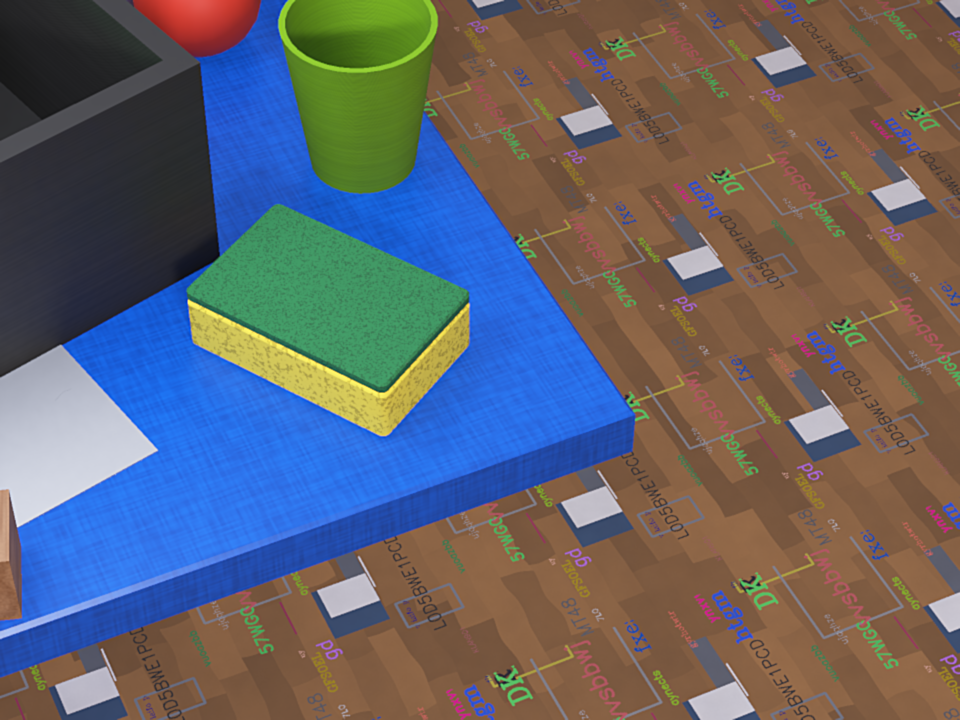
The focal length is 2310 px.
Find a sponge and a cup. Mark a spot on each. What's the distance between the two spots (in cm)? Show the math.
Sponge: at (330, 318), depth ≈ 102.7 cm
Cup: at (360, 104), depth ≈ 108.3 cm
Offset across the image ≈ 10.2 cm
Depth offset = 108.3 − 102.7 = 5.6 cm
Distance = √(offset across the image² + depth offset²) = √(10.2² + 5.6²) = 11.6 cm
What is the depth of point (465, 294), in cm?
103.8
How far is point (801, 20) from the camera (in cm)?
222.6
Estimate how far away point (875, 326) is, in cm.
194.3
